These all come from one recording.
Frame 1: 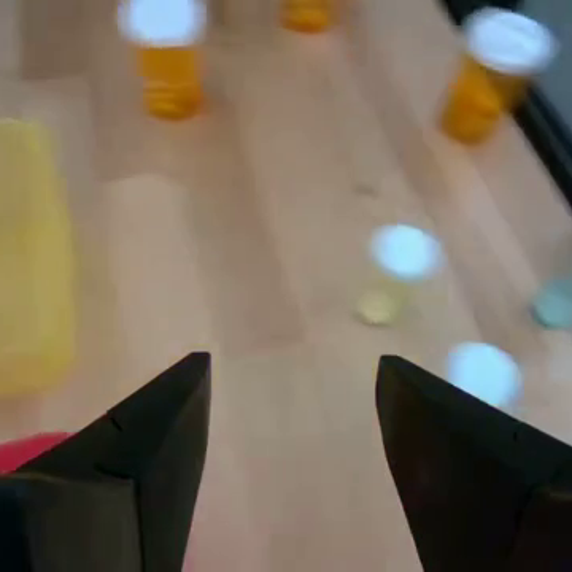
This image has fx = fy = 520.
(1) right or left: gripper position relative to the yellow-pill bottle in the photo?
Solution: right
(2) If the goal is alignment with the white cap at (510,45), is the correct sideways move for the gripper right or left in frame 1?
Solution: right
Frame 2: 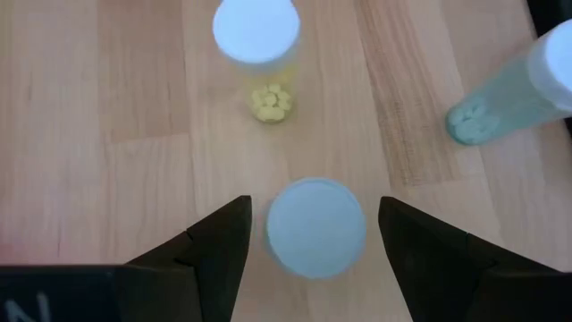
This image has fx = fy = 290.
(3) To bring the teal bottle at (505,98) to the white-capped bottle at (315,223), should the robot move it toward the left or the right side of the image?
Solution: left
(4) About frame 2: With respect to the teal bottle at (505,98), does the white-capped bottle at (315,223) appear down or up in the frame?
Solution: down
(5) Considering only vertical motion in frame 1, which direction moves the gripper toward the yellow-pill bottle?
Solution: up
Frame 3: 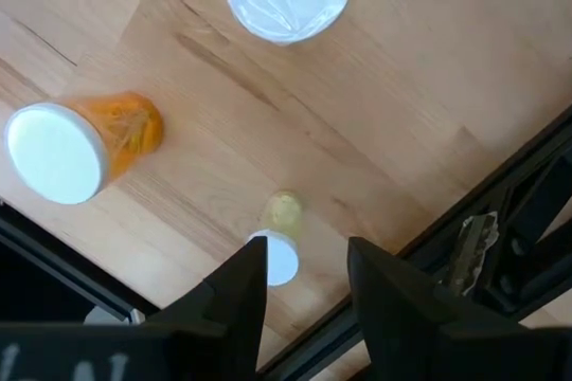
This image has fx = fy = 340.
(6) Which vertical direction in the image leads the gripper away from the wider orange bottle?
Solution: down
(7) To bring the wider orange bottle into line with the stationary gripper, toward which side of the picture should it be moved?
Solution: right
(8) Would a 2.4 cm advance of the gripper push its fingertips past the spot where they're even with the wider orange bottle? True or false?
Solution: false
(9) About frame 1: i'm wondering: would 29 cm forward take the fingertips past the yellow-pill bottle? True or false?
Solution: true
